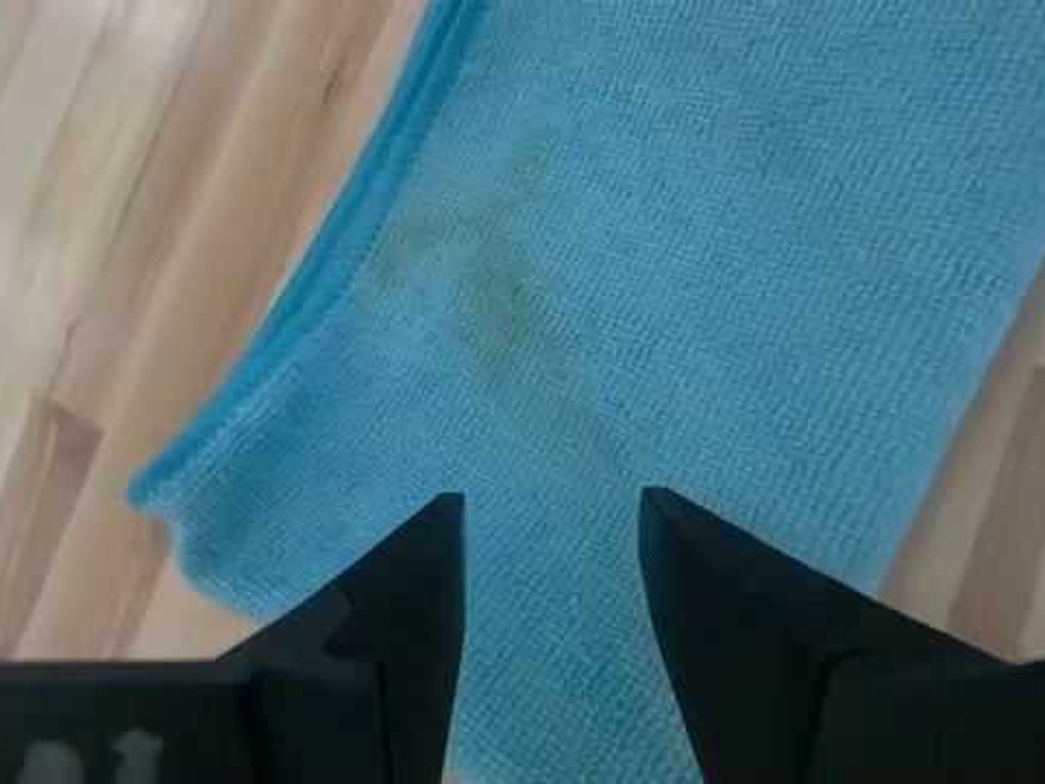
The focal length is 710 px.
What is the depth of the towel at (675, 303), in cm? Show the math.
True span ~ 15.1 cm
Endpoints: (381, 121), (937, 465)
Span in pixels = sqrt((937 - 381)**2 + (465 - 121)**2) = 654 px
Distance = focal length * true span / span in pixels = 710 * 15.1 / 654 = 16.4 cm
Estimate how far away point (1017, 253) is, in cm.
12.9
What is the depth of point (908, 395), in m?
0.131
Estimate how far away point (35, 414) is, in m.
0.233
